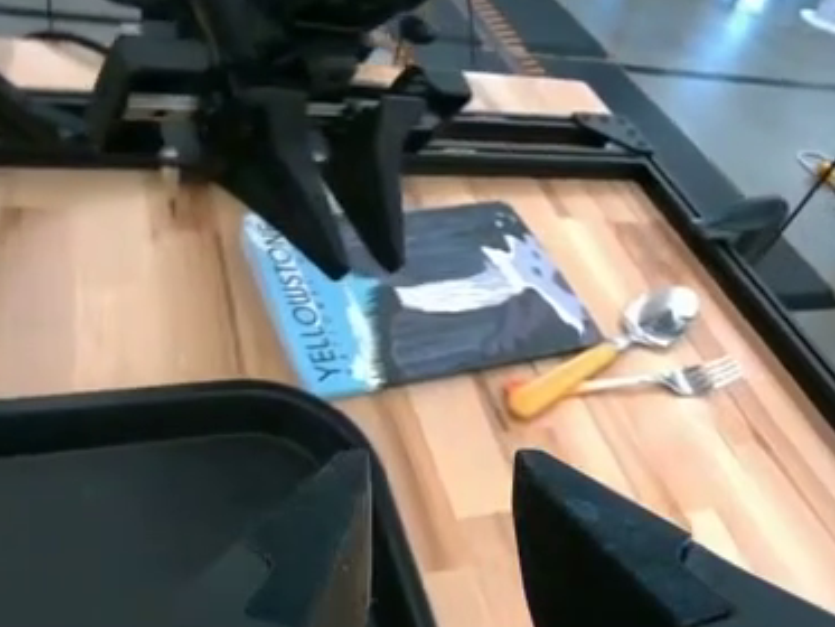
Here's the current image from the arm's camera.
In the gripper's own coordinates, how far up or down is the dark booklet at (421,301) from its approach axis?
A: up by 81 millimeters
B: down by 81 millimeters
B

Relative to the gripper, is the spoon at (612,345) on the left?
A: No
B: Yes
A

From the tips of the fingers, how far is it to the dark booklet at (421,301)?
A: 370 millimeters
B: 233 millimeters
A

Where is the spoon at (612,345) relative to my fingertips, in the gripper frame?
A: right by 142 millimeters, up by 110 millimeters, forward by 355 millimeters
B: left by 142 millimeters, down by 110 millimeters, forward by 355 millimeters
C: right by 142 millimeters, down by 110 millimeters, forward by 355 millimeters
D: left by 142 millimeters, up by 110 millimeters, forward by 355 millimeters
C

